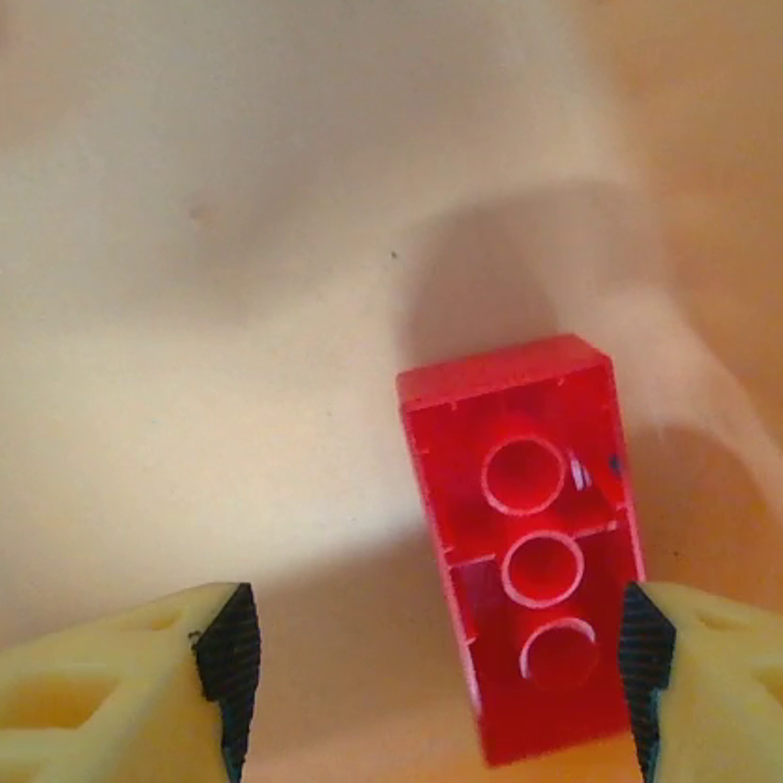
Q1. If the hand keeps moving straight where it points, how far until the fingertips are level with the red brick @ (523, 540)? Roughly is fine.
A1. 2cm

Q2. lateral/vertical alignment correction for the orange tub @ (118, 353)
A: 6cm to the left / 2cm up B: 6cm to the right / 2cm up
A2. A

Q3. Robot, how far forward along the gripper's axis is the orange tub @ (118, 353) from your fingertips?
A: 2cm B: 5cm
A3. B

